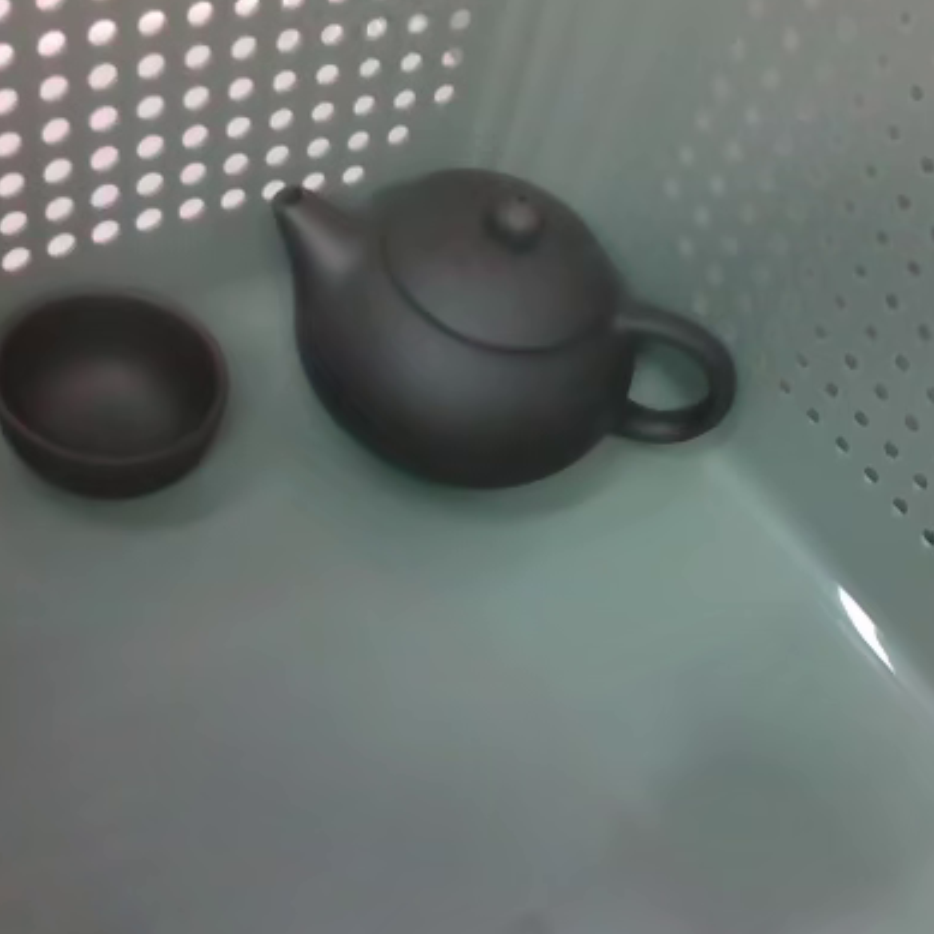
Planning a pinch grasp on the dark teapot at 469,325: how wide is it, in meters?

0.085 m

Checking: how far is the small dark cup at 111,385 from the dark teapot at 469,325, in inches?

3.1 in

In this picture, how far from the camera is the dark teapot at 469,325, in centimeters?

31.7 cm

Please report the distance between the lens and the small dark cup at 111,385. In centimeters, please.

31.6 cm

